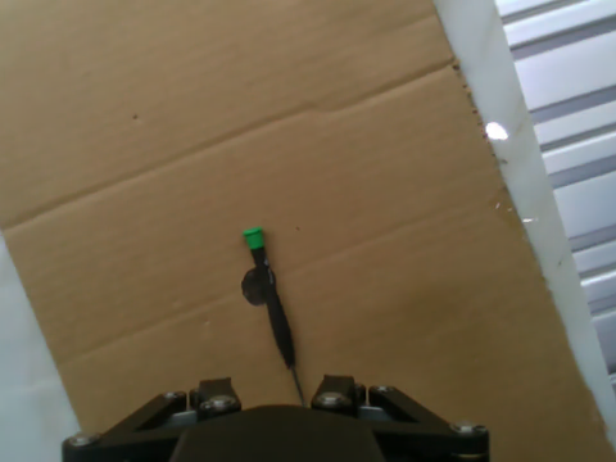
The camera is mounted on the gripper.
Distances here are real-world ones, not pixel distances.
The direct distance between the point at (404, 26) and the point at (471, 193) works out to 10 centimetres.
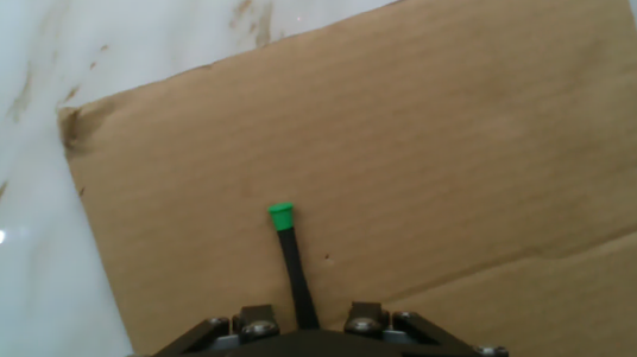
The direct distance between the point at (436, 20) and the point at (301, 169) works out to 10 centimetres.
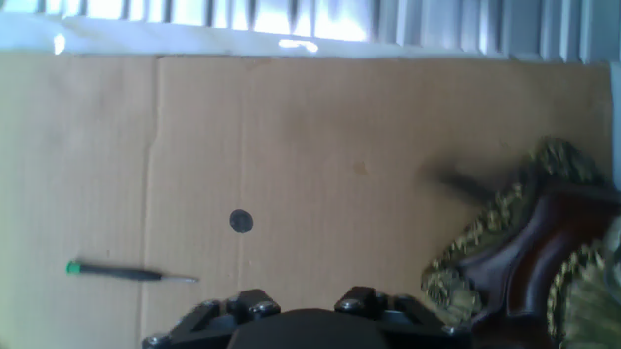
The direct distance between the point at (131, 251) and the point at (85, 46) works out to 20 centimetres.
